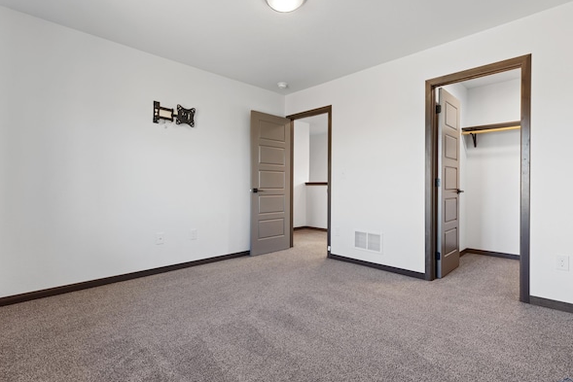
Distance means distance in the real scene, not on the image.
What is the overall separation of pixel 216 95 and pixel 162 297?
2.62 m

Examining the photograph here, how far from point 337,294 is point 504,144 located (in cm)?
353

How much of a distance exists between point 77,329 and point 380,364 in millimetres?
2037

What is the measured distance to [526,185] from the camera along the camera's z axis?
2.60 metres

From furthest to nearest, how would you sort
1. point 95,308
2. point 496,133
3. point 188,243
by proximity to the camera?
point 496,133 > point 188,243 > point 95,308

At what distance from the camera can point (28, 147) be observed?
2.50m

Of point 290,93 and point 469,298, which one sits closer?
point 469,298

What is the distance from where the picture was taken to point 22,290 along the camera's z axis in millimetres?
2484

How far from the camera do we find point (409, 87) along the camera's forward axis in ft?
11.0

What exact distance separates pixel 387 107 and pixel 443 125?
647mm

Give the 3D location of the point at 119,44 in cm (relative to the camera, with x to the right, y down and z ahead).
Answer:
(-179, -157, 303)

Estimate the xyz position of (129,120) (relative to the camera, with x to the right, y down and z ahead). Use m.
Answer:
(-1.72, -0.78, 3.12)

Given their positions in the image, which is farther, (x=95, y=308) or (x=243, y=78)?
(x=243, y=78)

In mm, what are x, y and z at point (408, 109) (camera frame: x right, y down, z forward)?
(1391, -939, 3375)

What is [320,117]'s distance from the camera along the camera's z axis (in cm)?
635

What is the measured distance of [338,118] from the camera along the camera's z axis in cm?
406

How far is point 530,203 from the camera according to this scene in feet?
8.50

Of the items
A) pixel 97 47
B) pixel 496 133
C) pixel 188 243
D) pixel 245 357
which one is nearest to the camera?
pixel 245 357

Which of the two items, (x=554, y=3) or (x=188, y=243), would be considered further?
(x=188, y=243)

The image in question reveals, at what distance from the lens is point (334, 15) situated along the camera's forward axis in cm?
254

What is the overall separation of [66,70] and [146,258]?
2062 mm

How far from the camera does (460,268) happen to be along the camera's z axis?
3.70 metres

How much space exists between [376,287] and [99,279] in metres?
2.81
